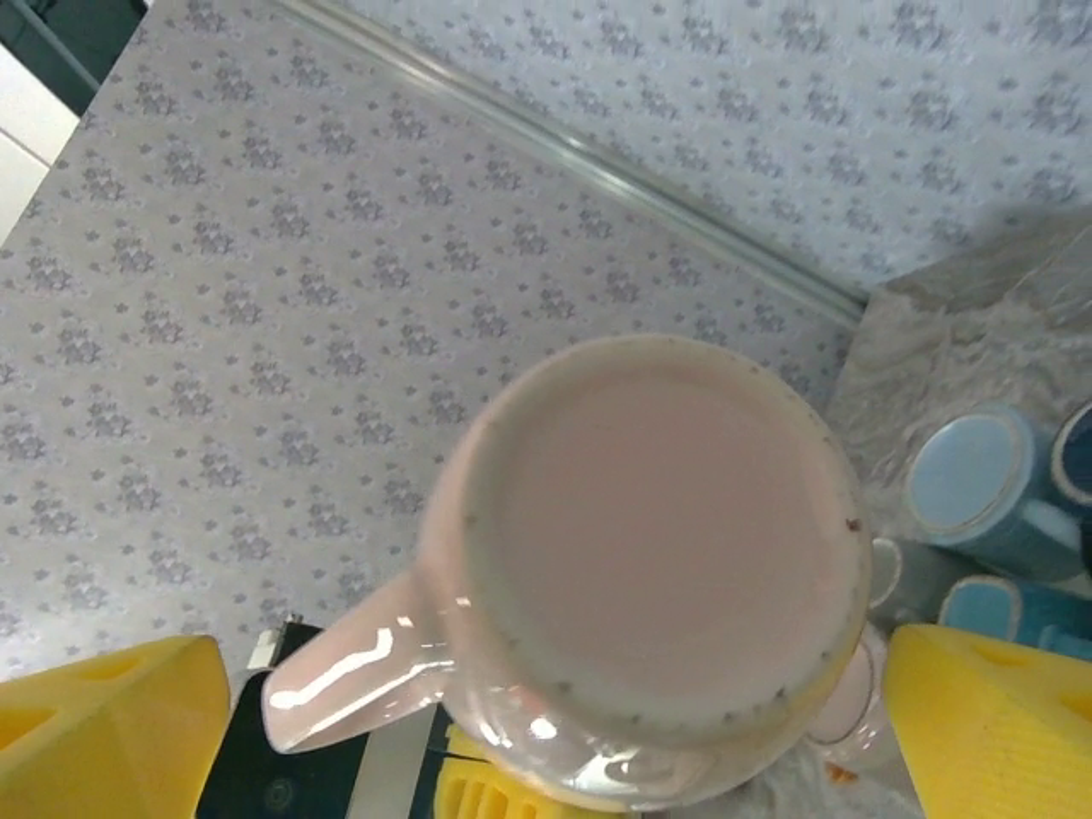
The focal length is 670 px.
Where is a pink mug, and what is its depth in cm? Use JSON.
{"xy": [632, 598], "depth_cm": 8.1}
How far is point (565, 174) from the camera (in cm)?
83.9
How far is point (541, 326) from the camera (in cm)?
81.9
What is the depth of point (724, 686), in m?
0.08
